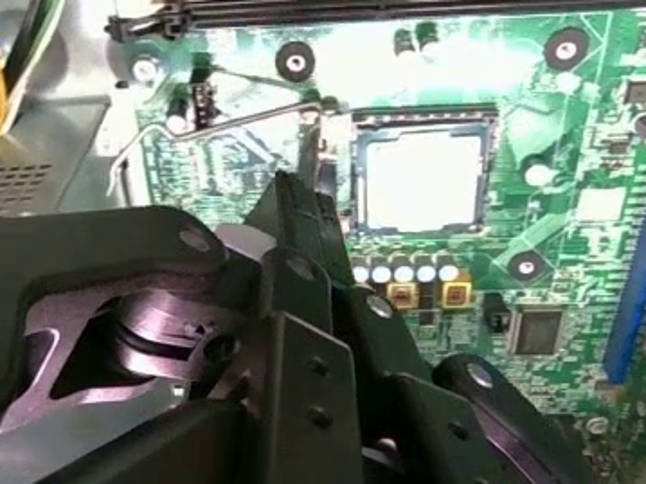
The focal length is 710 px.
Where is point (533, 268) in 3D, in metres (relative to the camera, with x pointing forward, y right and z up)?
(0.250, 0.071, -0.009)

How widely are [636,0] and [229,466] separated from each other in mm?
173

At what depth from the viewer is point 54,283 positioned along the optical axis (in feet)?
0.28

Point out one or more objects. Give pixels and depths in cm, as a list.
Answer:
- cpu (425, 180): 22.2 cm

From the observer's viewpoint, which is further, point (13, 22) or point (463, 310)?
point (463, 310)

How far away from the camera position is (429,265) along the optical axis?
24.4 centimetres

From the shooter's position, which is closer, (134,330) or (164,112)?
(134,330)

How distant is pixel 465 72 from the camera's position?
21.0 centimetres

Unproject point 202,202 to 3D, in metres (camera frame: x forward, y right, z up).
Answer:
(0.232, -0.040, 0.013)

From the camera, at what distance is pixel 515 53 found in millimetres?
207

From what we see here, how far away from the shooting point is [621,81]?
0.699 feet

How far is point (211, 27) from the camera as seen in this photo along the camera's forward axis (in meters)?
0.20

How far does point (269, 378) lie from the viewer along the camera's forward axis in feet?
0.28

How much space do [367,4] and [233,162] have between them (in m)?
0.06

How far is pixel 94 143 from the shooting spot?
20.1 cm

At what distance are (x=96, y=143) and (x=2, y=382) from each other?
146 millimetres
